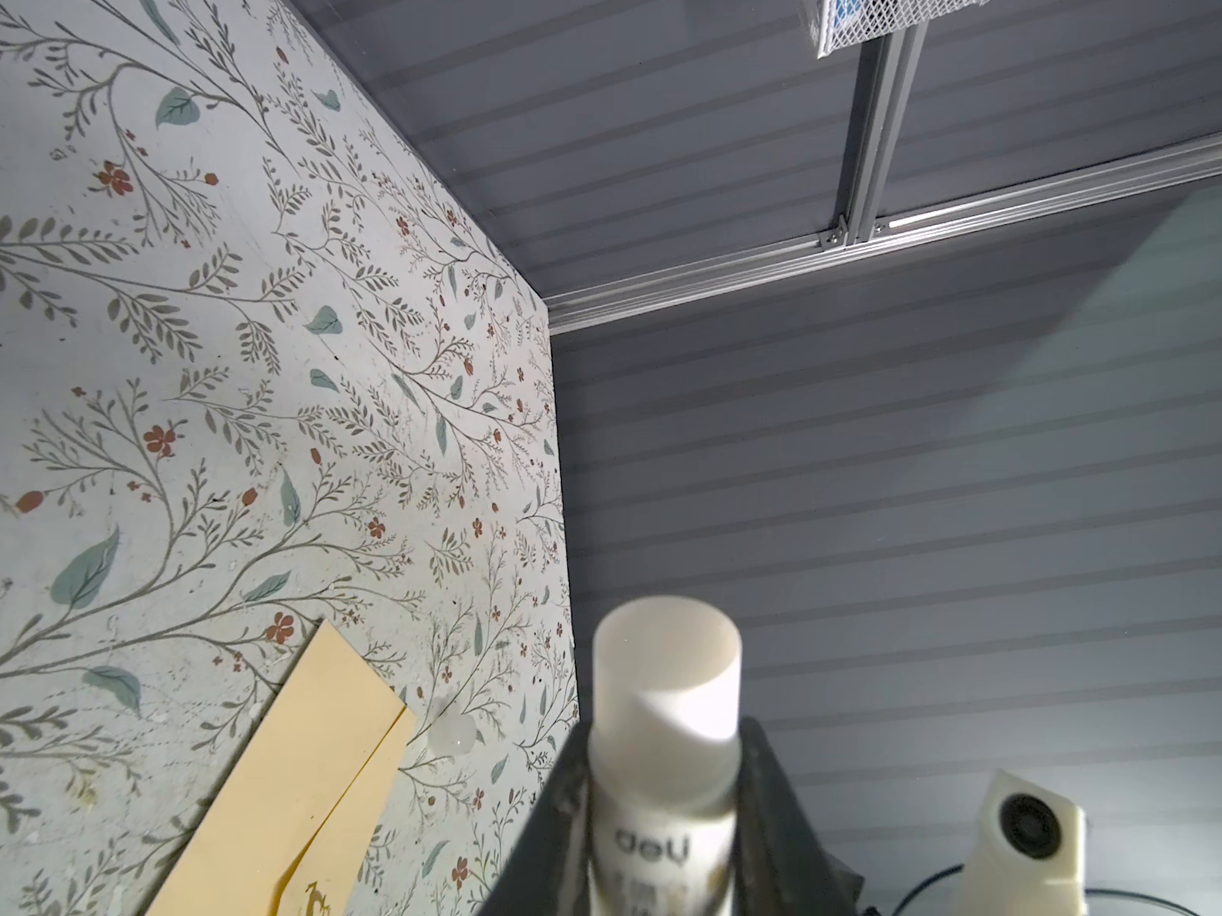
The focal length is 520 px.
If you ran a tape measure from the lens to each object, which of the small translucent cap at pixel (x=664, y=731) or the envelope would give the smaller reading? The small translucent cap
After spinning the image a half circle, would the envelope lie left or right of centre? Right
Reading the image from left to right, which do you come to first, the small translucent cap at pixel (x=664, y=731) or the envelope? The envelope
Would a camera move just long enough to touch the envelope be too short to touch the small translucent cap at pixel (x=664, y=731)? No
